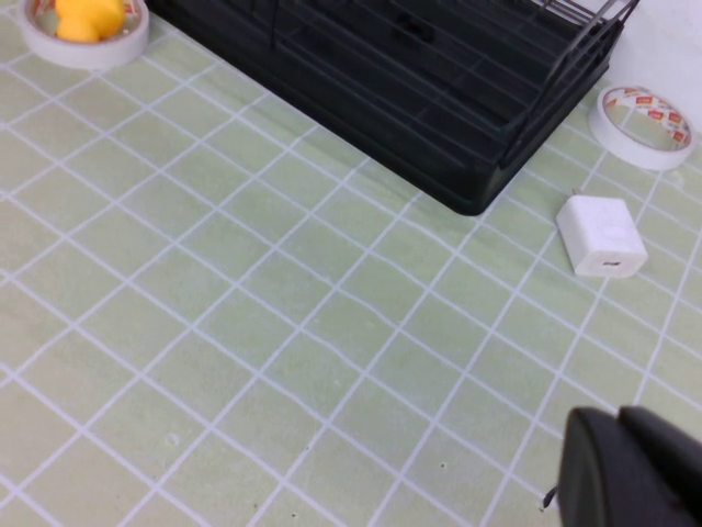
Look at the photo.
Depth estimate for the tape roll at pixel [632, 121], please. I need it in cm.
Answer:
60.5 centimeters
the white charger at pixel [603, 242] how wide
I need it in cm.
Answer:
5.0 centimeters
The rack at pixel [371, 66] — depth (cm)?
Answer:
50.7 centimeters
